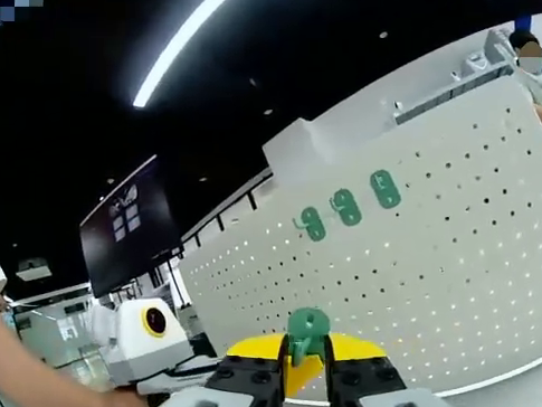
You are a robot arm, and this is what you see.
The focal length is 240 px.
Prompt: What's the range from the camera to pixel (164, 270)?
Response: ~652.3cm

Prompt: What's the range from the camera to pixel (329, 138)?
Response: ~287.4cm

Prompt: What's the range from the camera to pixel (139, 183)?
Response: ~75.0cm

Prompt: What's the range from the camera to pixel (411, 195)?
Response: ~22.4cm

